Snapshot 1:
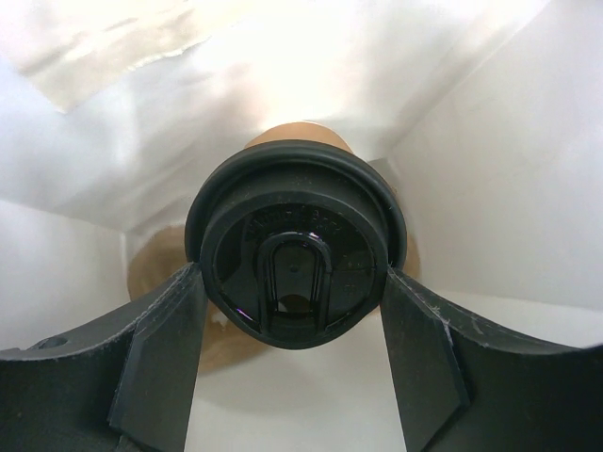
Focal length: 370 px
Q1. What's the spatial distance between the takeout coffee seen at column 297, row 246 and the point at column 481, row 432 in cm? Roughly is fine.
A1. Approximately 8 cm.

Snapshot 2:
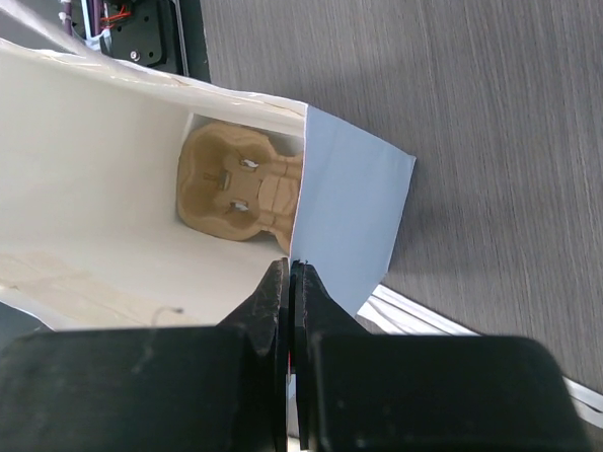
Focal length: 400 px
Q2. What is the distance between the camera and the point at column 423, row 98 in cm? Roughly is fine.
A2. Approximately 35 cm.

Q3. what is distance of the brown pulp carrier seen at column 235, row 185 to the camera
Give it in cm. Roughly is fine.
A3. Approximately 37 cm.

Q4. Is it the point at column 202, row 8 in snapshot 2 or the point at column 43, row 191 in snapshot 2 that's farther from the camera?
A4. The point at column 202, row 8 in snapshot 2.

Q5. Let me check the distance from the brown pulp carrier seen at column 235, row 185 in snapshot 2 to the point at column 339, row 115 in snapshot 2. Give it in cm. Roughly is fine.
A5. Approximately 12 cm.

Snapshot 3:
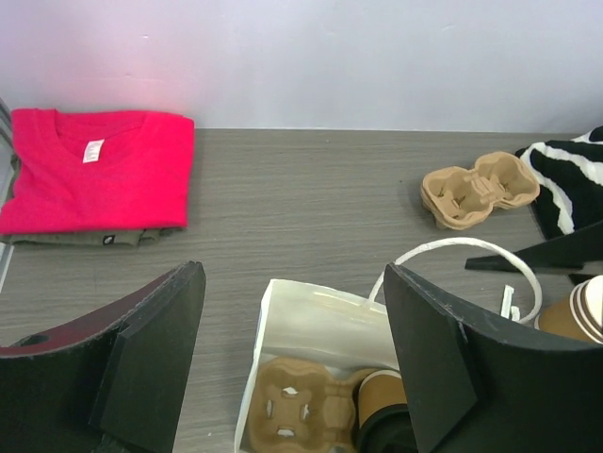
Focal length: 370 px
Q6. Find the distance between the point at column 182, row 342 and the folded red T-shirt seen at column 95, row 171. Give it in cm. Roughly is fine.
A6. Approximately 50 cm.

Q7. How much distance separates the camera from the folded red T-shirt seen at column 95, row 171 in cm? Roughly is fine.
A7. Approximately 53 cm.

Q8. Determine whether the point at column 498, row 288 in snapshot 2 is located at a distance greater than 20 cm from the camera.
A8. Yes.

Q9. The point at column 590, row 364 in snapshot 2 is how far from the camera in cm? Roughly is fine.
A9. Approximately 32 cm.

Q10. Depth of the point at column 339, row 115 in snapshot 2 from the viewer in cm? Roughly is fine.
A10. Approximately 38 cm.

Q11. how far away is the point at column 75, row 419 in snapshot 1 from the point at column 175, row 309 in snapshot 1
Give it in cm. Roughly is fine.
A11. Approximately 4 cm.

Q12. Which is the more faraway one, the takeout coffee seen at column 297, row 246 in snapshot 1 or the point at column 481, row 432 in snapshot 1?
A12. The takeout coffee seen at column 297, row 246 in snapshot 1.

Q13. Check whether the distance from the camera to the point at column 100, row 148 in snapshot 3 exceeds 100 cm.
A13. No.

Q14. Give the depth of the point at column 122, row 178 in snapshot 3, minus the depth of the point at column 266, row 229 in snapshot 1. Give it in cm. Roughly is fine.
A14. 39 cm.

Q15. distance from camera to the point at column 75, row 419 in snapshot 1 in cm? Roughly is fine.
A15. Approximately 6 cm.

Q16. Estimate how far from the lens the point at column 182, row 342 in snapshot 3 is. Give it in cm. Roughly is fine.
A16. Approximately 12 cm.

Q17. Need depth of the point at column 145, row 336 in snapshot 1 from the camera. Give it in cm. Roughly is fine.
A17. Approximately 8 cm.

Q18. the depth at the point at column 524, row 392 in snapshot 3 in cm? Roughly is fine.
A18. Approximately 6 cm.

